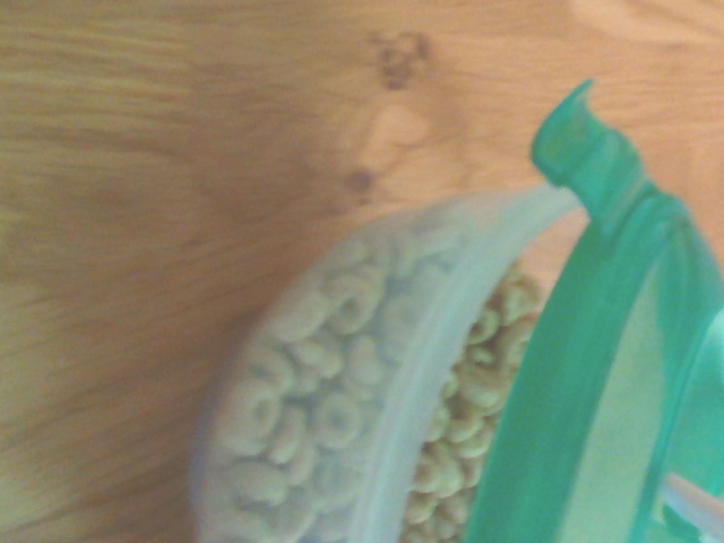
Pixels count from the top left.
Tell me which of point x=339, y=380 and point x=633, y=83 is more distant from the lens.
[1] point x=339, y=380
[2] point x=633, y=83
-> 2
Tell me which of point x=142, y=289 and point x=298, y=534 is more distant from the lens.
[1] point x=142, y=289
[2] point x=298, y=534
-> 1
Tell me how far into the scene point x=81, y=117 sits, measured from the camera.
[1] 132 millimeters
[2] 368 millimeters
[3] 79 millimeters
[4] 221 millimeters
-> 4
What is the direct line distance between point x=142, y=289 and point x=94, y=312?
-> 13 millimeters
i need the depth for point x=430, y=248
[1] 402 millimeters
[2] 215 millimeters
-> 2
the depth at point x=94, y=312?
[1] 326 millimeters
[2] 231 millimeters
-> 2
